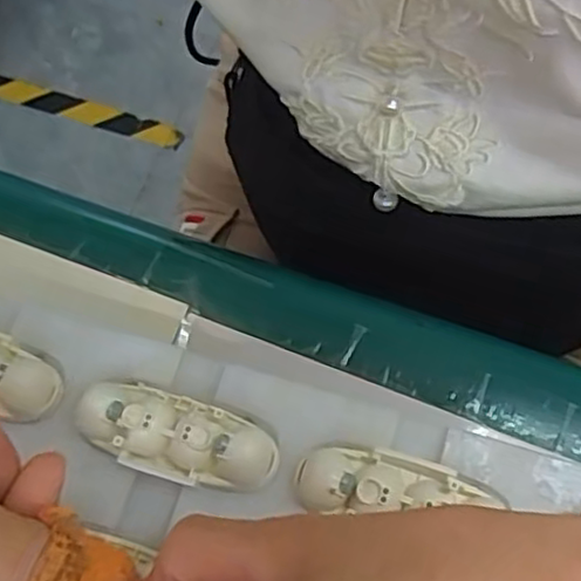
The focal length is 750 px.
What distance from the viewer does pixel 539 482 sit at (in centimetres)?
22.9

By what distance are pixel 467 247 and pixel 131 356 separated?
18.6cm

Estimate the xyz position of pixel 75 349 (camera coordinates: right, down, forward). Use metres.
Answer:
(-0.072, 0.020, 0.257)

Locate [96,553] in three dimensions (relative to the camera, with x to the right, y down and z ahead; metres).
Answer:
(-0.051, 0.069, 0.200)

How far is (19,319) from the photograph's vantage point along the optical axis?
259 millimetres

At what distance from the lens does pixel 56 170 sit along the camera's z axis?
4.238 ft

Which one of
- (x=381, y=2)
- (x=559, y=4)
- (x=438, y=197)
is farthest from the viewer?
(x=438, y=197)

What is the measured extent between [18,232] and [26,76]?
1.191m

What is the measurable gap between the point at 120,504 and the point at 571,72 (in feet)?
0.636

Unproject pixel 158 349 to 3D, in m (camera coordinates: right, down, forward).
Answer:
(-0.045, 0.020, 0.260)

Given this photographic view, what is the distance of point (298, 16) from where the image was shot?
25.5 cm

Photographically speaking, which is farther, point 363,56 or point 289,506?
point 363,56

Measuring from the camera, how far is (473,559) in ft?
0.480

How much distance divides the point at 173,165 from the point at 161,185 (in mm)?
44

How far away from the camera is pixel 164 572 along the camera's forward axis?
7.18 inches

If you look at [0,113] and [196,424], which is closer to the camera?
[196,424]

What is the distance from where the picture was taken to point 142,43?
1379 mm

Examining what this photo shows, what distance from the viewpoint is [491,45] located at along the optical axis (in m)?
0.244

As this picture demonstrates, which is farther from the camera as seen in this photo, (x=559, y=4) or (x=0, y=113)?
(x=0, y=113)

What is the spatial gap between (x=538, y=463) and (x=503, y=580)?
3.70 inches

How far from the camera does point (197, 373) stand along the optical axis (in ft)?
0.813

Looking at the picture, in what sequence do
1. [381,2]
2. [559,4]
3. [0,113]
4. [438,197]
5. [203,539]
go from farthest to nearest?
[0,113] > [438,197] > [381,2] > [559,4] > [203,539]

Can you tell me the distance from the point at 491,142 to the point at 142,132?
1110 millimetres
